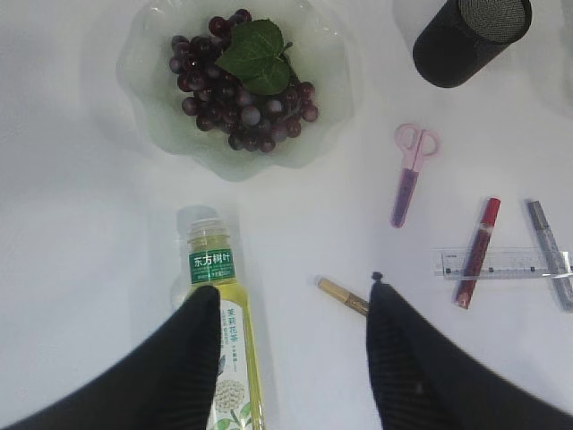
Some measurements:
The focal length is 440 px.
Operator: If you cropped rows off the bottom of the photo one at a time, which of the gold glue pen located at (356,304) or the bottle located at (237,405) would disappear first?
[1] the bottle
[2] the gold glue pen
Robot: [1]
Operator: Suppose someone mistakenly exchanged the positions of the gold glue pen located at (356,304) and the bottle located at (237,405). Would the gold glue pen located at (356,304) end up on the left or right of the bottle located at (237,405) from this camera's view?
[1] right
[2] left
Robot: [2]
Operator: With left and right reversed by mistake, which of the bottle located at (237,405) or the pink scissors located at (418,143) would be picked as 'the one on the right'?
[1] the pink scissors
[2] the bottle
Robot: [2]
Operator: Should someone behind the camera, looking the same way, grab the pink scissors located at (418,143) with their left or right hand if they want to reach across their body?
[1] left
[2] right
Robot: [1]
